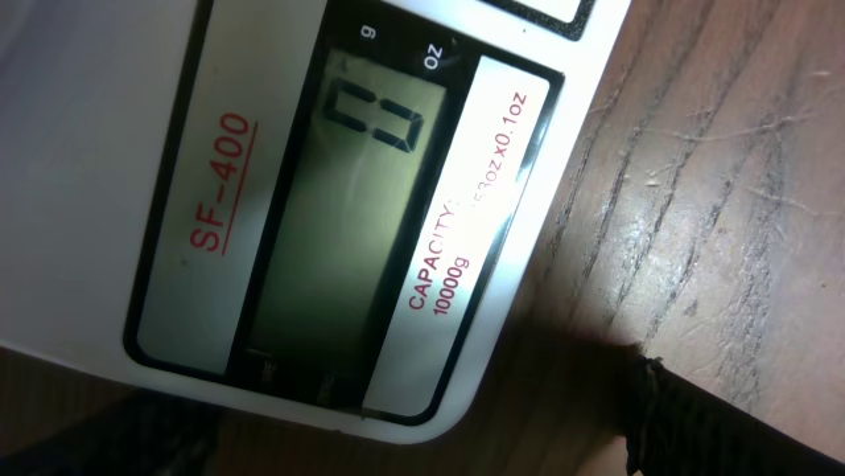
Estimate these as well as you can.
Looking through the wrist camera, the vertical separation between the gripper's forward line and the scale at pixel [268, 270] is 3.6 centimeters up.
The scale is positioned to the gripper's left.
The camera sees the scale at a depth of 7.1 centimeters.
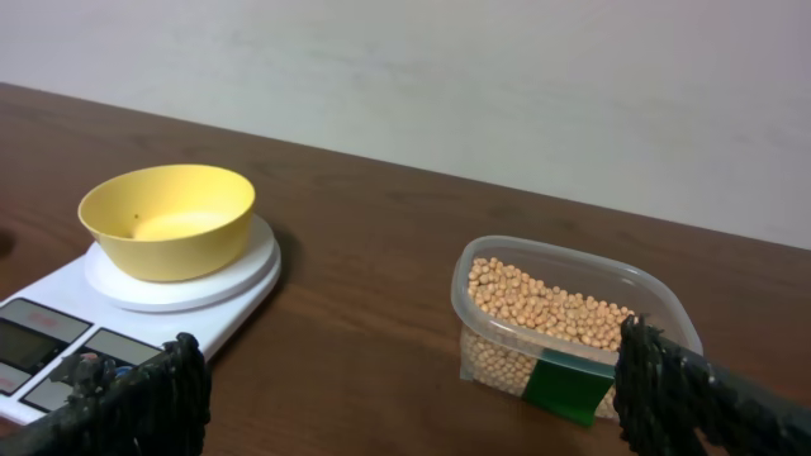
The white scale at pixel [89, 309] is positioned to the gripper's left.
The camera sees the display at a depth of 25.8 centimeters.
